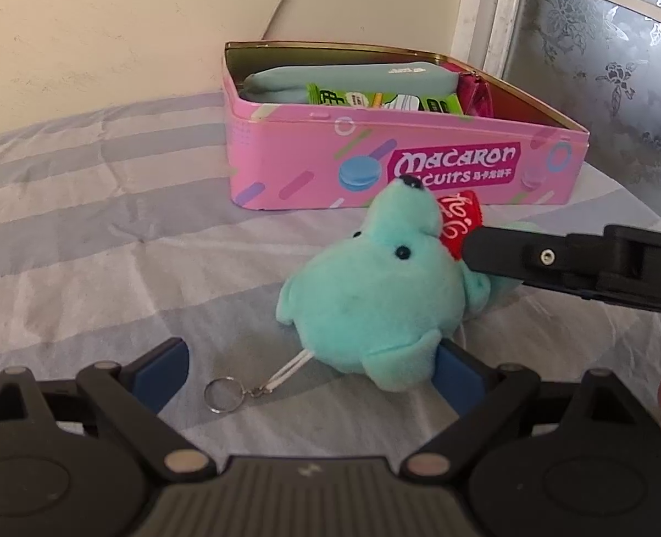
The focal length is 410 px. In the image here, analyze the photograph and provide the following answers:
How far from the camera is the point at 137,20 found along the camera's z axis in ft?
1.191

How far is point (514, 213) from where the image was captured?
11.59 inches

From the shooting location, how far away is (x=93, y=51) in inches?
14.04

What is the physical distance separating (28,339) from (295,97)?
28.3 centimetres

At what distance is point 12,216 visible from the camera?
219 mm

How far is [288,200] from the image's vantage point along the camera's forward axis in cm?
25.3

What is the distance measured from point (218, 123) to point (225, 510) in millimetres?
382

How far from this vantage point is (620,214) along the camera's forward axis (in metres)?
0.331

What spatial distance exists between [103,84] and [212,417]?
0.423 meters

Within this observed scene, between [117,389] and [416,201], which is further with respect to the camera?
[416,201]

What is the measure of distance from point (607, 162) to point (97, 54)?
0.708m

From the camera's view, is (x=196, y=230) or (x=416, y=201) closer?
(x=416, y=201)

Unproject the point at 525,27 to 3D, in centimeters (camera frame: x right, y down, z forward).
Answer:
(33.4, -39.7, 54.5)

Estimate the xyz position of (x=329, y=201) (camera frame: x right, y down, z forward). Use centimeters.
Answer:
(0.0, -4.3, 26.1)

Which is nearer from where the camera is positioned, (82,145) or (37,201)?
(37,201)

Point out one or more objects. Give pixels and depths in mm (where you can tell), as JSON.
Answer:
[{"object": "striped sheet", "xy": [42, 236], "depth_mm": 208}, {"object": "pink tin", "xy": [404, 169]}]

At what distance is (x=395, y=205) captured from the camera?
0.170m

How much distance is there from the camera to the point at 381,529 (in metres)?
0.048
